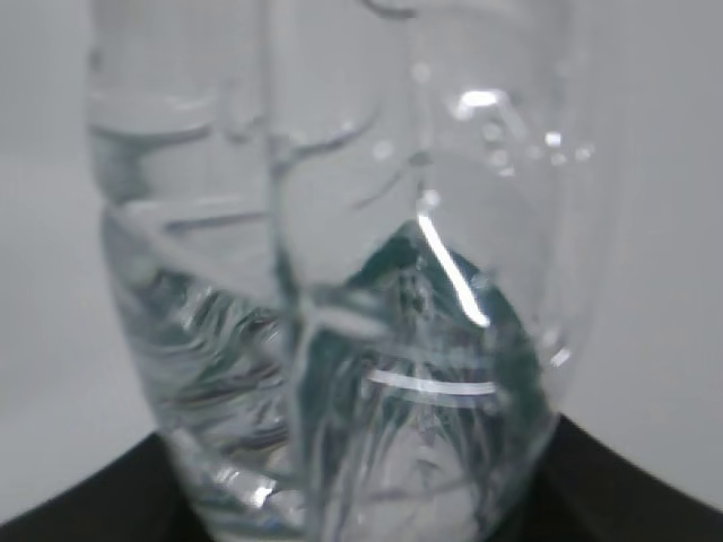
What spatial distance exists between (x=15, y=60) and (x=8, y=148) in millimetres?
36

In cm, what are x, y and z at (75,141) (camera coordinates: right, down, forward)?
(-13.4, -5.0, 25.9)

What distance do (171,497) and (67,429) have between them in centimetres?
23.8

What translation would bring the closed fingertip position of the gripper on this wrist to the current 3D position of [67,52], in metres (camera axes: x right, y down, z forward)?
(-0.132, -0.114, 0.130)

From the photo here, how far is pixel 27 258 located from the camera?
23.7 centimetres

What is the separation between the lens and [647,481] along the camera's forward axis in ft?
0.233

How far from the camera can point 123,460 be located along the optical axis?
0.077 metres

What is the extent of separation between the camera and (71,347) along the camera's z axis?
265mm

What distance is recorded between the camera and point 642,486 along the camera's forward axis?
0.069m

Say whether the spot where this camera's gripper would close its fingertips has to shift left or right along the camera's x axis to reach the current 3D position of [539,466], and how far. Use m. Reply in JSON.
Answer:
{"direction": "right", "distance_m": 0.025}

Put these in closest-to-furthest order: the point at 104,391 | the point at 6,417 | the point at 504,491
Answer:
the point at 504,491, the point at 6,417, the point at 104,391

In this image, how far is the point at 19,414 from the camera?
0.781 ft

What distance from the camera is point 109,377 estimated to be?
0.293 meters

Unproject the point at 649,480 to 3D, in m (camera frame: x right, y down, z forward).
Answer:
(0.035, 0.028, 0.069)

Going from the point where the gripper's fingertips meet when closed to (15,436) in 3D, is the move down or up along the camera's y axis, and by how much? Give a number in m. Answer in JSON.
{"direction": "down", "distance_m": 0.053}

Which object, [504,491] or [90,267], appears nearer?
[504,491]

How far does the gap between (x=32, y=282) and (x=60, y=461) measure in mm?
88

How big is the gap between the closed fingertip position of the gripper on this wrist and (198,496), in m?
0.053

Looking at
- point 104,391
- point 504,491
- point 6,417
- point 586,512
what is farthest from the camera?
point 104,391

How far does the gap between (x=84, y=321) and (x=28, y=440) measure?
0.057m

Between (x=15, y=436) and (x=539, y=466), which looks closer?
(x=539, y=466)

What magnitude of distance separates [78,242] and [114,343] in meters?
0.062

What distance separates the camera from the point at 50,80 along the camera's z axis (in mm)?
243

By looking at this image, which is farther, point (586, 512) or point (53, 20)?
point (53, 20)

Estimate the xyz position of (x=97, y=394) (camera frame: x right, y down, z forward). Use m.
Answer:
(-0.136, 0.073, 0.285)

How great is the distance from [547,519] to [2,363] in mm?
234

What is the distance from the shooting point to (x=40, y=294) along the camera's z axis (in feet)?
0.803
